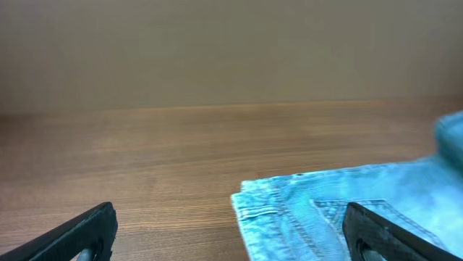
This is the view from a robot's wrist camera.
Operator: Is the pale blue denim garment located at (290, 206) rightward of where the gripper currently is?
Robot: Yes.
Operator: how far in front of the tool tip is the pale blue denim garment, along the approach
I need it in metres. Tell me briefly.
Robot: It's 0.167m.
